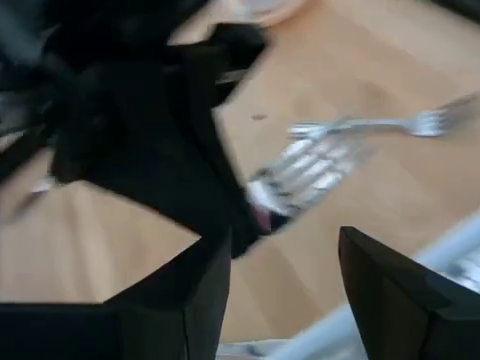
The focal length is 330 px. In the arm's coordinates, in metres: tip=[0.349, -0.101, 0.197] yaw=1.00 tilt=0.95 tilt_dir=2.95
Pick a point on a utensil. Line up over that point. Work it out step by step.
Utensil: at (431, 124)
Going straight down, the gripper lands at: (379, 307)
Error right in the picture ≈ 0.075 m
Error up in the picture ≈ 0.159 m
Picture right, in the arm's axes = (cos(yaw), sin(yaw)) = (cos(1.00), sin(1.00)) = (0.540, 0.841)
Picture up, in the arm's axes = (-sin(yaw), cos(yaw)) = (-0.841, 0.540)
Move = error right × picture right + error up × picture up = 0.075 × (0.540, 0.841) + 0.159 × (-0.841, 0.540) = (-0.093, 0.149) m
Target = tip + move = (0.349, -0.101) + (-0.093, 0.149) = (0.256, 0.048) m
Distance to move = √((-0.093)² + 0.149²) = 0.176 m
Lined up before moving (within 0.02 m)? 0.176 ≥ 0.02, so no
